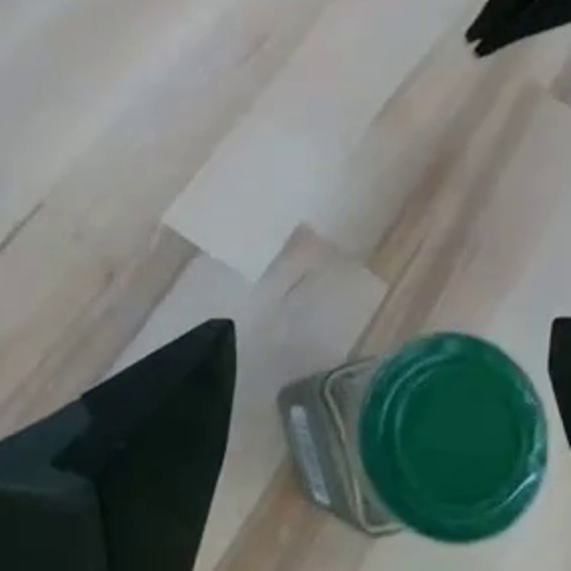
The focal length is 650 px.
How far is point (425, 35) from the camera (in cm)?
29.6
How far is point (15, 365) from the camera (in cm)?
21.8
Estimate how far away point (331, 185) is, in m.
0.265
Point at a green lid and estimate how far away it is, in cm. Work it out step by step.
Position in the image: (451, 411)
Edges: (381, 366), (524, 509)
Span in pixels = sqrt((524 - 381)**2 + (509 - 366)**2) = 202 px
True span ~ 4.2 cm
Distance from the camera = focal length * true span / span in pixels = 650 * 4.2 / 202 = 13.5 cm
